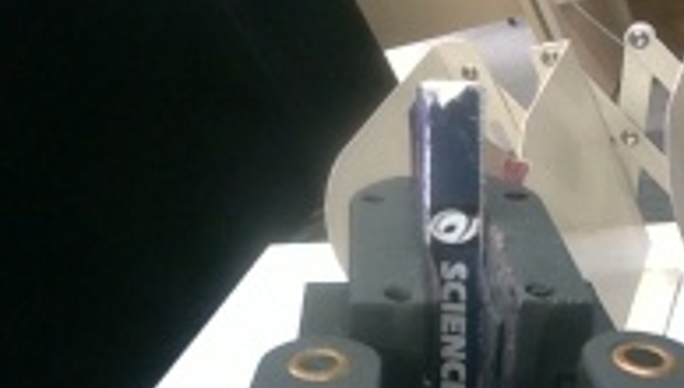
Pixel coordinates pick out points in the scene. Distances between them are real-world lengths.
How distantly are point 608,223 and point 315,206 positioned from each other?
1465 mm

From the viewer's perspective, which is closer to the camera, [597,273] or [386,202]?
[386,202]

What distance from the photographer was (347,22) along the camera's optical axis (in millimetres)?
1558

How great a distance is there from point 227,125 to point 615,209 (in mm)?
1335

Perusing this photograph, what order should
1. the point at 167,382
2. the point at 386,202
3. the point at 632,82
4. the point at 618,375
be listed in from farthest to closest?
1. the point at 167,382
2. the point at 632,82
3. the point at 386,202
4. the point at 618,375

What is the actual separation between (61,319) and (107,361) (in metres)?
0.126

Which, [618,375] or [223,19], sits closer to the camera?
[618,375]

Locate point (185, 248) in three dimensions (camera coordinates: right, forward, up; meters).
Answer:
(-0.321, 1.592, -0.112)

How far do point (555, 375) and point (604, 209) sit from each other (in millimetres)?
334

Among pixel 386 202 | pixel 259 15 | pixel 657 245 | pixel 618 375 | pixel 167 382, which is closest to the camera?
pixel 618 375

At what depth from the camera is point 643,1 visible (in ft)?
5.995

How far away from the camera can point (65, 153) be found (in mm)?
1411

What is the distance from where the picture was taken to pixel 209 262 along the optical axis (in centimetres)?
163.6

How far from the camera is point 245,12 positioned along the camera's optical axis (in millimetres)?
1575

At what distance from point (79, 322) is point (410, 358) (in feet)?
4.706

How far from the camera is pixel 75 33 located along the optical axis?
4.701ft

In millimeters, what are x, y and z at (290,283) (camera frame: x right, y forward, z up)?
(-42, 642, -75)

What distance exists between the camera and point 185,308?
1587 millimetres

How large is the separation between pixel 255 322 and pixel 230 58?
1.093 metres

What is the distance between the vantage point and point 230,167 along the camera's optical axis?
5.521 ft

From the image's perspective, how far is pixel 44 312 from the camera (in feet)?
4.483

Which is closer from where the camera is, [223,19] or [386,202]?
[386,202]

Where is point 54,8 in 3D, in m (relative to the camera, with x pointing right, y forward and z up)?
(-0.520, 1.406, 0.336)
